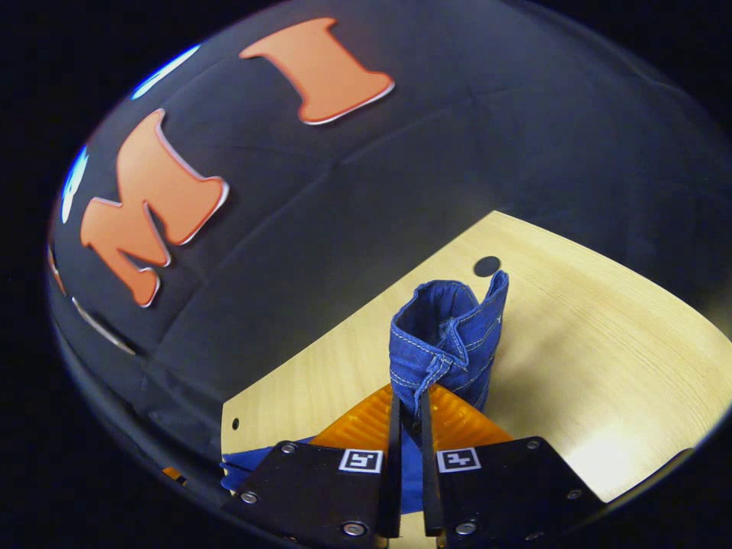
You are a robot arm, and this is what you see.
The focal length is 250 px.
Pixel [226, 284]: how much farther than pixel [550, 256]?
Around 9.9cm deeper.

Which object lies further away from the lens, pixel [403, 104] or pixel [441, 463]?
It would be pixel [403, 104].

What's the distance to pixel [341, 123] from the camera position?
30.4cm from the camera.

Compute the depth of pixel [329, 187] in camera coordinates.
It's roughly 36.4cm from the lens.

